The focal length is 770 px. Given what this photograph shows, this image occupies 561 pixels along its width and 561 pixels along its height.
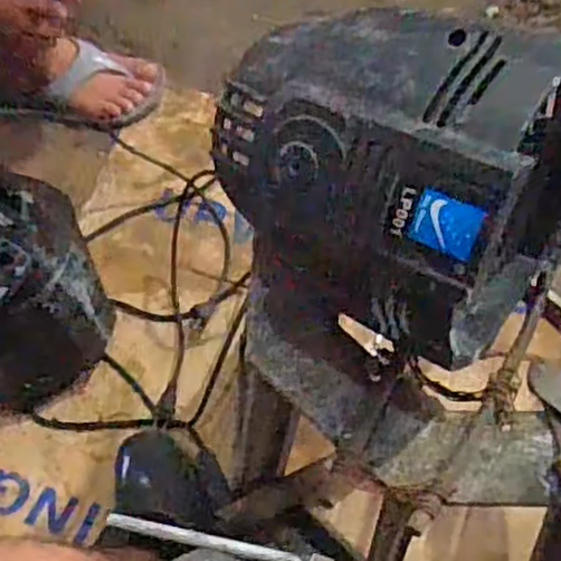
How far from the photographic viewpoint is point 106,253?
1078 mm

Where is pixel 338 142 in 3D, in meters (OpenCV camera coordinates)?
(0.034, -0.078, 0.457)

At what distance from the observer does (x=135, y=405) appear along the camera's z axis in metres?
0.980

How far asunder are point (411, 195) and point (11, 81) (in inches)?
33.78

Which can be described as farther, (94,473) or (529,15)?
(529,15)

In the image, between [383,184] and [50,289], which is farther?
[50,289]

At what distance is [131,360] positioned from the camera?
0.989m

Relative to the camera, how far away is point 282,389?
587 mm

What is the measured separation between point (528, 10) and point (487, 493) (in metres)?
0.998

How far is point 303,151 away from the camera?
46.9 centimetres

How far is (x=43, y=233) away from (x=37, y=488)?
0.298 meters

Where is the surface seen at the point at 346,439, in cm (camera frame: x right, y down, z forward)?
(5.0, 12.0, 56.1)

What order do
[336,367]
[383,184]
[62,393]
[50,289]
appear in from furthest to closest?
[62,393] > [50,289] > [336,367] > [383,184]

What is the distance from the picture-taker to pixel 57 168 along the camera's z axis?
1133mm

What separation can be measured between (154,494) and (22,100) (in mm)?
609

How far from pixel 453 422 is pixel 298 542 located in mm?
342

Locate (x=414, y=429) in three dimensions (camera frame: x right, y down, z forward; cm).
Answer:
(10.0, 11.1, 55.7)

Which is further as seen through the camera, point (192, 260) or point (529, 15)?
point (529, 15)

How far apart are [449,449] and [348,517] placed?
360 millimetres

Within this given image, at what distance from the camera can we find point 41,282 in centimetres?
82.8

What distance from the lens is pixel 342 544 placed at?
0.829 metres

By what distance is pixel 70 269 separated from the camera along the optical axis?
86.8 cm

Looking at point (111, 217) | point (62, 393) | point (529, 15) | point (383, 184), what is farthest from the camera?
point (529, 15)
